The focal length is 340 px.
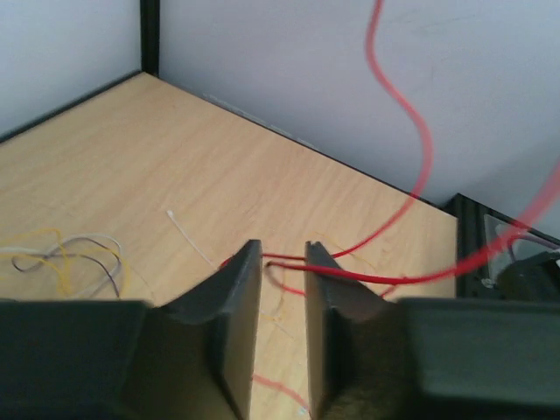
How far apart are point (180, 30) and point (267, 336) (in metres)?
0.634

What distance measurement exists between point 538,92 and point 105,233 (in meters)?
0.692

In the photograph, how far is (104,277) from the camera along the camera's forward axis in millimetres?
402

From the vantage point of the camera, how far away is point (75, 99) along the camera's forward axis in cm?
63.0

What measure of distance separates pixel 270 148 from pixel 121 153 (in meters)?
0.261

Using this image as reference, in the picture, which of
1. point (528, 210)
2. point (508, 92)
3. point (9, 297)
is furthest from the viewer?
point (528, 210)

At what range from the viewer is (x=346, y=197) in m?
0.613

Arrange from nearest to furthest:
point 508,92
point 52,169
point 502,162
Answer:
point 52,169
point 508,92
point 502,162

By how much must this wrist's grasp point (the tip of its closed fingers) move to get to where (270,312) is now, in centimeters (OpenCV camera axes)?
(-0.6, 10.9, 27.8)

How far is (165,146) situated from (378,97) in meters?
0.402

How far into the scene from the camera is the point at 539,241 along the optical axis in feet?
2.172

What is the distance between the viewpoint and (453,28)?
0.539m

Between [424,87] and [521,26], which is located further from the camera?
[424,87]

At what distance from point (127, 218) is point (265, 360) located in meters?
0.261

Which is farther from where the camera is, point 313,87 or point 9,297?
point 313,87

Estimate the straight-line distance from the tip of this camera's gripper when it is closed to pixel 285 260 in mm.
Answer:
342

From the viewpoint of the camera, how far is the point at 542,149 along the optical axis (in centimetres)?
60.1

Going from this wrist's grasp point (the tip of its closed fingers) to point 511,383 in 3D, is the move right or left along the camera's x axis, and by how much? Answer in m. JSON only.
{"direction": "right", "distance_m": 0.027}

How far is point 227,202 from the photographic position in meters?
0.532

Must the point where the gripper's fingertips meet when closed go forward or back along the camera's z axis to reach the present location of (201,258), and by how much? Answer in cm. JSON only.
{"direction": "forward", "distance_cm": 30.4}

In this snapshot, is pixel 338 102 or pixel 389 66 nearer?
pixel 389 66

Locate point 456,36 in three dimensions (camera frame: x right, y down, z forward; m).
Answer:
(0.283, -0.280, 0.544)

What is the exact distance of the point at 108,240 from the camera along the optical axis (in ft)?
1.430

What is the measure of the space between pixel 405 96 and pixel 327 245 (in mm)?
326

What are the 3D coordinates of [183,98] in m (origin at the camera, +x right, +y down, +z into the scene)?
(-0.196, -0.227, 0.690)

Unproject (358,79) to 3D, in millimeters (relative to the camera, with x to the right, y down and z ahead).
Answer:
(147, -248, 642)

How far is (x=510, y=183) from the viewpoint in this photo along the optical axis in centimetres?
66.1
